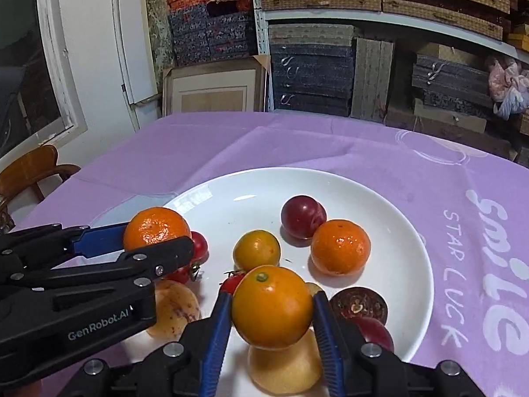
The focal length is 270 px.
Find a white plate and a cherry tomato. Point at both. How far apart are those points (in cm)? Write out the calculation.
White plate: at (235, 204), depth ≈ 29.2 cm
Cherry tomato: at (303, 214), depth ≈ 23.1 cm
Difference across the image ≈ 6.9 cm
Depth difference = 29.2 − 23.1 = 6.1 cm
Distance = √(difference across the image² + depth difference²) = √(6.9² + 6.1²) = 9.2 cm
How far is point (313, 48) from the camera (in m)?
1.003
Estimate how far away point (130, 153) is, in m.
0.494
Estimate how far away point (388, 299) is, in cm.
19.4
